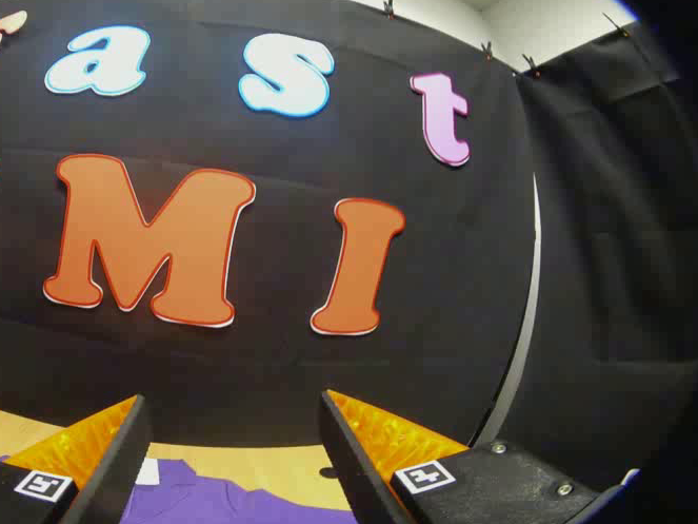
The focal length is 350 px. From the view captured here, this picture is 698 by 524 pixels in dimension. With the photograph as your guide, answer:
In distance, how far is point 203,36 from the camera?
48.9 centimetres

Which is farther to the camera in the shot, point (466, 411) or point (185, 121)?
point (466, 411)

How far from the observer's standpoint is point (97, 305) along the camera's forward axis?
0.452 metres

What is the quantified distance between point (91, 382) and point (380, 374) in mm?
632

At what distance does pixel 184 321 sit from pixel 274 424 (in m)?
0.364

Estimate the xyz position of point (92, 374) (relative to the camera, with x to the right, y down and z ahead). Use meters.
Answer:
(-0.465, 0.258, 0.472)

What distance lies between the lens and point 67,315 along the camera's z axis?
431 mm

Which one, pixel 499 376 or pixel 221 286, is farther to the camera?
pixel 499 376

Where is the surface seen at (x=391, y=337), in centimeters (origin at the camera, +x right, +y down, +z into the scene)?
(10.3, 18.8, 74.7)

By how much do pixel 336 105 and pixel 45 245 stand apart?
2.062 feet

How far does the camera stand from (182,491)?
0.432 metres

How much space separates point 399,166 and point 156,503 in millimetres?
866

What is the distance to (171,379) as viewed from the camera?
546 mm

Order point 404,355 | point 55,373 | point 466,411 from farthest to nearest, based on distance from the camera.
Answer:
point 466,411
point 404,355
point 55,373

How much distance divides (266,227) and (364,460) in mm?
522

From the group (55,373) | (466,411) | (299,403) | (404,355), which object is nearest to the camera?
(55,373)

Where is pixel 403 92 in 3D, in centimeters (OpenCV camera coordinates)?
(16.4, -43.3, 70.2)

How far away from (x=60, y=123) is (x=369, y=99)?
61.6 centimetres

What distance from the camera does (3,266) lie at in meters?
0.357

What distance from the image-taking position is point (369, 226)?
26.14 inches

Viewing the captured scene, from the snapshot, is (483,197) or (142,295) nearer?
(142,295)

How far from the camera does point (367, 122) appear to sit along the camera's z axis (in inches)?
25.77

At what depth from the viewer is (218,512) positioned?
0.401 metres
